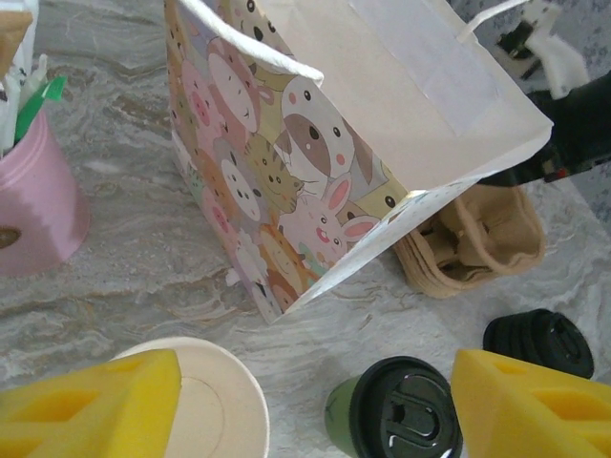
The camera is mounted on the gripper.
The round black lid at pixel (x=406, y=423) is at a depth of 25.3 centimeters.
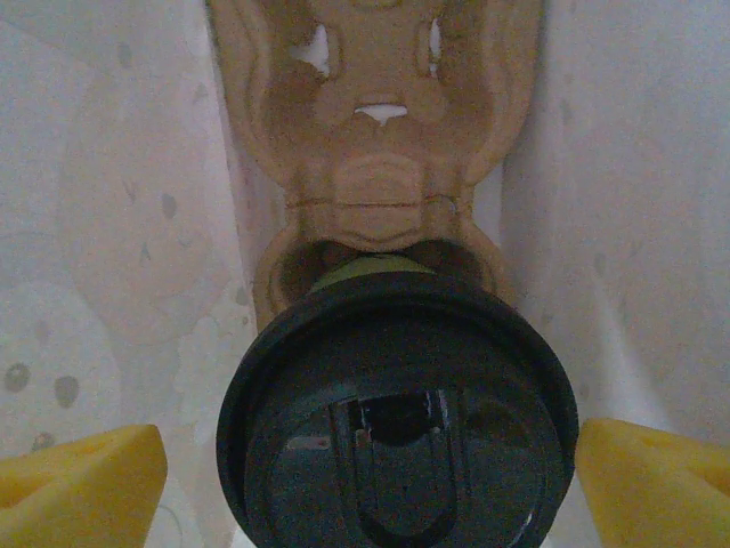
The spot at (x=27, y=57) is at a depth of 8.0 centimeters.
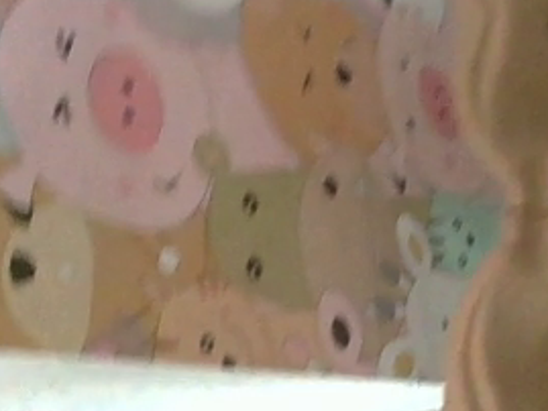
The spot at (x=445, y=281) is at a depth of 25.5 centimeters.
